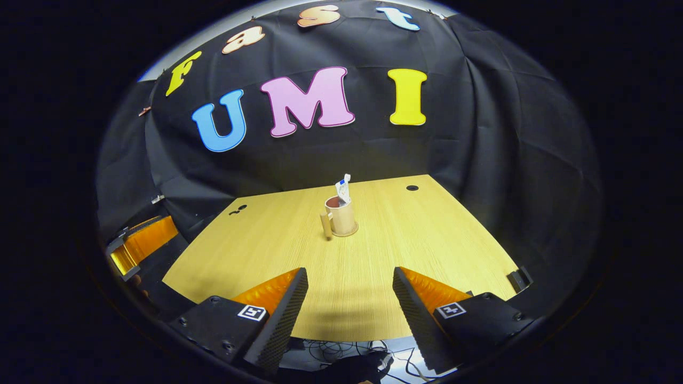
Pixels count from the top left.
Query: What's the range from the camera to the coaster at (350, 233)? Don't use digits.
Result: Fifty-two centimetres
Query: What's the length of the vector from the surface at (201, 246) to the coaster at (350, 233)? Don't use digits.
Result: Sixty-three centimetres
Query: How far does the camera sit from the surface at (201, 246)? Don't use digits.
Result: Fifty-two centimetres
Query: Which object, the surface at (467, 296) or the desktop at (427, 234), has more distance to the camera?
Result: The desktop at (427, 234)
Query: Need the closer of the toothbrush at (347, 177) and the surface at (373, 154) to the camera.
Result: The toothbrush at (347, 177)
